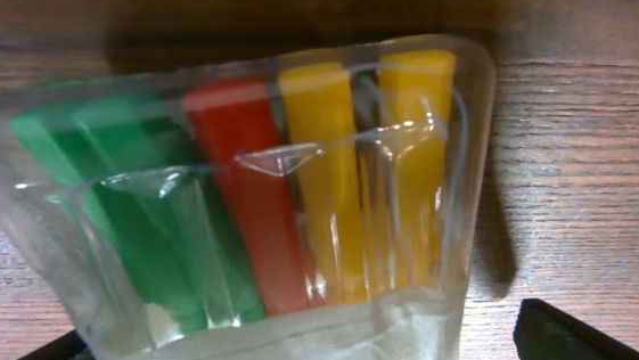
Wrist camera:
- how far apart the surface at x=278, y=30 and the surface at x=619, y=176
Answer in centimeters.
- 8.2 centimeters
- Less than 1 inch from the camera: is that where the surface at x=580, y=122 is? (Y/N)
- N
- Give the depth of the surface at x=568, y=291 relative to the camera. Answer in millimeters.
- 101 millimeters
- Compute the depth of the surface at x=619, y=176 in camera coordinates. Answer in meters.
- 0.082 meters
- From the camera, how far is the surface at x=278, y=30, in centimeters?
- 6.5 centimeters
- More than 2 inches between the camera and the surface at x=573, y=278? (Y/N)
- Y
